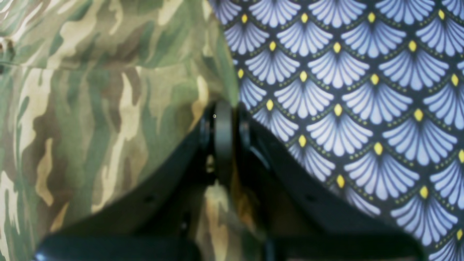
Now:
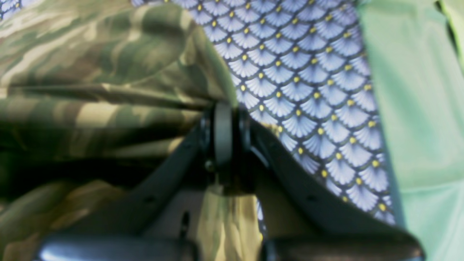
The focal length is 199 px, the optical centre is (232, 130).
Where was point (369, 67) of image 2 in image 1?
out of view
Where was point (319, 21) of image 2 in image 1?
out of view
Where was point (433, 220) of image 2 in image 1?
out of view
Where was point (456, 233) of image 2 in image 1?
out of view
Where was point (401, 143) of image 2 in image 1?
out of view
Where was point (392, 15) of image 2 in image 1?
out of view
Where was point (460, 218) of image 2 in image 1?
out of view
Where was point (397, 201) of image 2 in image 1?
out of view
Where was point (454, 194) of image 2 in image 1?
out of view
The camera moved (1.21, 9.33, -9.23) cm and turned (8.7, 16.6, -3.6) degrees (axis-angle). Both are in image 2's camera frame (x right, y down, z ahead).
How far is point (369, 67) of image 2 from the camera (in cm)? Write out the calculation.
Match in image 1: out of view, so can't triangulate
Estimated depth ≈ 22.8 cm
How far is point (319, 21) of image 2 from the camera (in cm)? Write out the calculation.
Match in image 1: out of view, so can't triangulate
Estimated depth ≈ 24.0 cm
